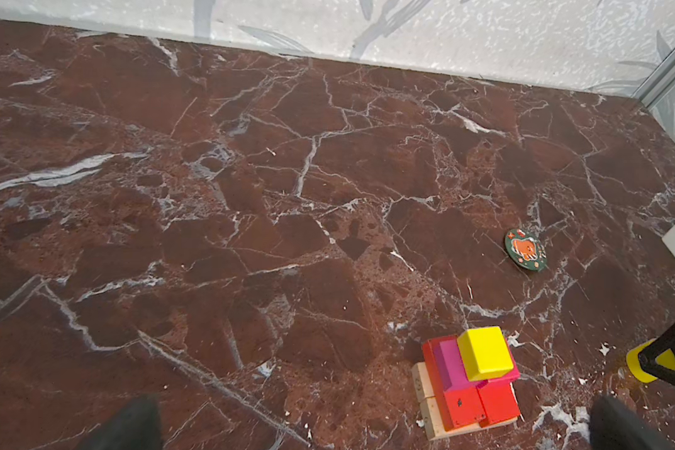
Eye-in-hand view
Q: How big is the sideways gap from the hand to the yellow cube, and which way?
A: 3.0 inches right
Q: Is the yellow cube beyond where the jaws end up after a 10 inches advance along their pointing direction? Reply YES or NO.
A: NO
